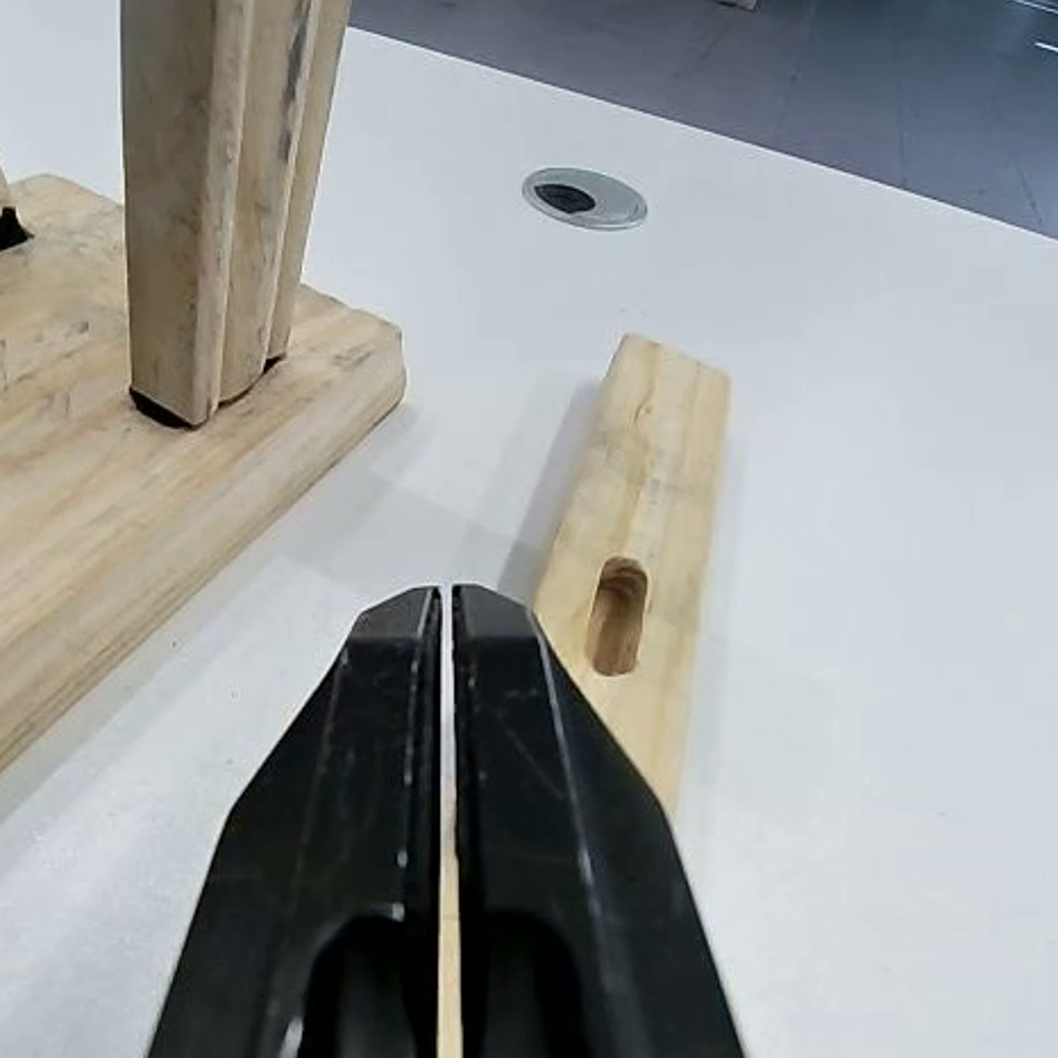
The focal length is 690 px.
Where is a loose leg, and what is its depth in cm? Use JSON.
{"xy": [652, 468], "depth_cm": 17.6}
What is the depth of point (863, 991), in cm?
12.8
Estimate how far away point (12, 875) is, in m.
0.123
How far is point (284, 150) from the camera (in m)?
0.128
